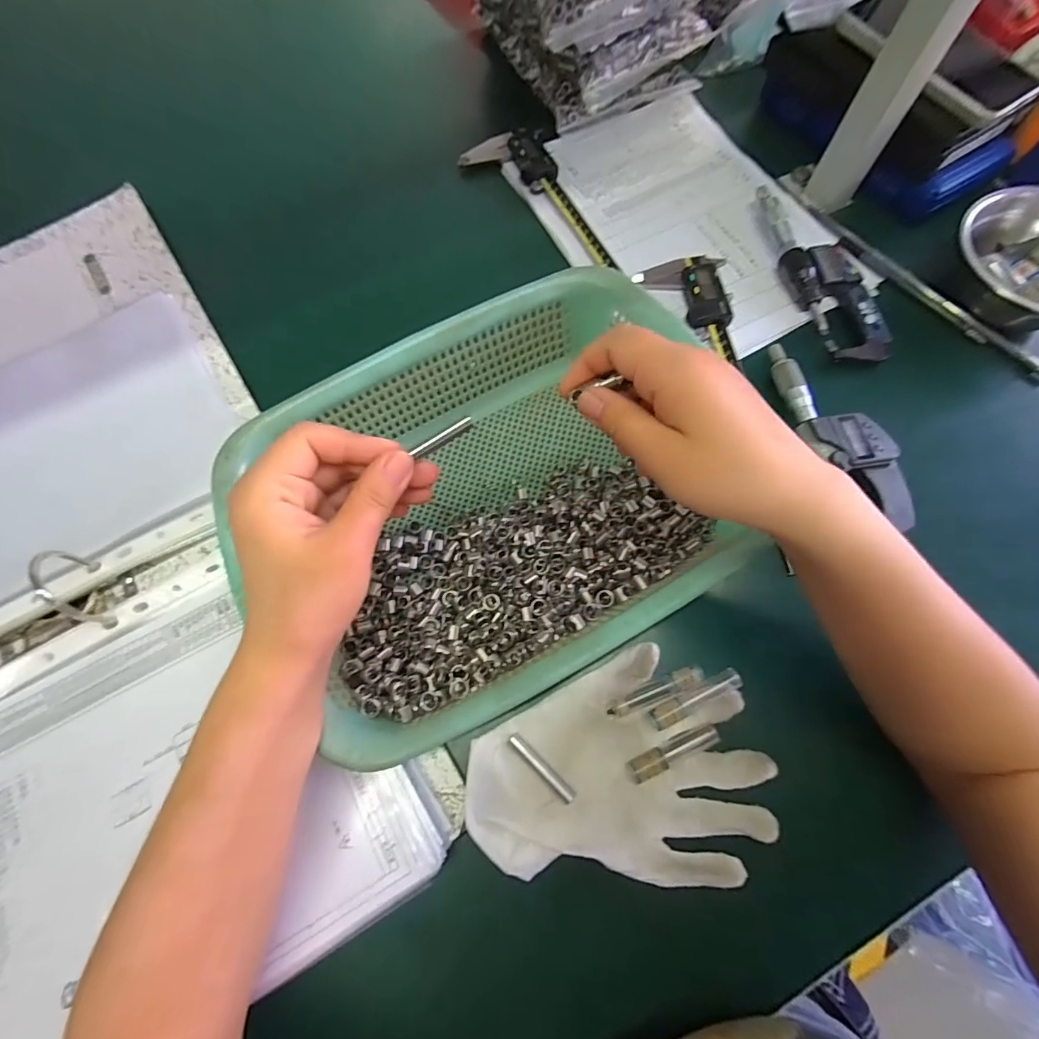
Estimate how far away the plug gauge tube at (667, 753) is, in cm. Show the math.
Endpoints: (630, 775), (717, 729)
Actual size ≈ 5.9 cm
Apparent size = √((717 - 630)² + (775 - 729)²) = 98 px
Focal length ≈ 480 px
Depth = focal length · actual size / apparent size = 480 · 5.9 / 98 = 28.9 cm
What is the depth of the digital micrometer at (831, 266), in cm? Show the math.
Endpoints: (765, 186), (862, 363)
Actual size ≈ 17.0 cm
Apparent size = √((862 - 765)² + (363 - 186)²) = 202 px
Depth = focal length · actual size / apparent size = 480 · 17.0 / 202 = 40.4 cm
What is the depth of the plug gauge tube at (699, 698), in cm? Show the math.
Endpoints: (652, 723), (739, 675)
Actual size ≈ 6.1 cm
Apparent size = √((739 - 652)² + (723 - 675)²) = 99 px
Depth = focal length · actual size / apparent size = 480 · 6.1 / 99 = 29.6 cm
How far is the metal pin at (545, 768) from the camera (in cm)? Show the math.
Endpoints: (509, 736), (573, 800)
Actual size ≈ 5.5 cm
Apparent size = √((573 - 509)² + (800 - 736)²) = 91 px
Depth = focal length · actual size / apparent size = 480 · 5.5 / 91 = 29.0 cm
